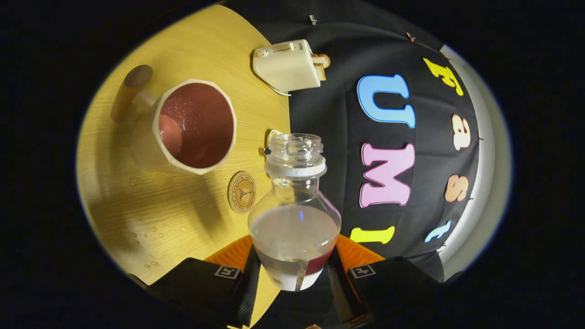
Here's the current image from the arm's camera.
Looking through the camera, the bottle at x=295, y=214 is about 8.5 centimeters away.
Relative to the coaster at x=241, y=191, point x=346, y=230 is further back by 49.4 centimeters.
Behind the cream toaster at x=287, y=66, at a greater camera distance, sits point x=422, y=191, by 32.3 centimeters.
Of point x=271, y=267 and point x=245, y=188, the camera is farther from point x=245, y=188.
